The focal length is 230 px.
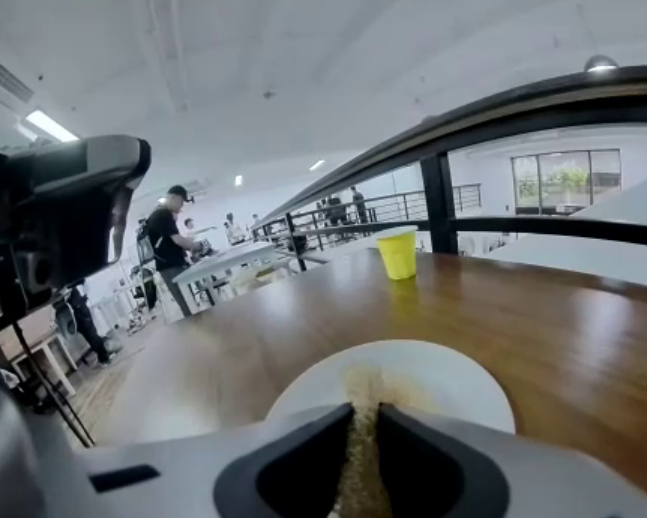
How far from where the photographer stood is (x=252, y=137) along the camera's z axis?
3897mm

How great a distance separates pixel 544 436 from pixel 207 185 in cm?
496.8

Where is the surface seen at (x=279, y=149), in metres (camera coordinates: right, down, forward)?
(-0.832, -2.015, 4.108)

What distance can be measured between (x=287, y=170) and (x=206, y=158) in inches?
58.74

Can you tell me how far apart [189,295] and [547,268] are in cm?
191.8

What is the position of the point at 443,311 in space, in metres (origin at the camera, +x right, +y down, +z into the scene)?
(0.131, 0.056, 0.219)

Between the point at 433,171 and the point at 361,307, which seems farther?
the point at 433,171

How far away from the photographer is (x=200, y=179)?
409.8cm

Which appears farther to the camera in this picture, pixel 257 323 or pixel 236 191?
pixel 236 191

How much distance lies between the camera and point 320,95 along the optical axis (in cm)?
373.9

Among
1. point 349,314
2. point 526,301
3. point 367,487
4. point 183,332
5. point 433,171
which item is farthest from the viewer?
point 433,171

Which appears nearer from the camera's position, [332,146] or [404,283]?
[404,283]

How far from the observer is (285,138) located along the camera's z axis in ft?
13.239

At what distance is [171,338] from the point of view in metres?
0.389

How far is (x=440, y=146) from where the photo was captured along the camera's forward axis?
1.426ft

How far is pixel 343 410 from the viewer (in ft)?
0.289

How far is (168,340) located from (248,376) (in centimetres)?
28.6

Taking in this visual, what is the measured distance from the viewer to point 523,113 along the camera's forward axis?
25.6cm

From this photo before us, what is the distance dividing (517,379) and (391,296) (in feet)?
0.656

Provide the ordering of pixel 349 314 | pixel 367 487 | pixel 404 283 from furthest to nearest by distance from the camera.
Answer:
1. pixel 404 283
2. pixel 349 314
3. pixel 367 487

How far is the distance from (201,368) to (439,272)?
1.208ft

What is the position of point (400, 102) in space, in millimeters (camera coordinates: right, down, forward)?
(1394, -3191, 4021)

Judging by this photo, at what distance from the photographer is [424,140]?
45.8cm
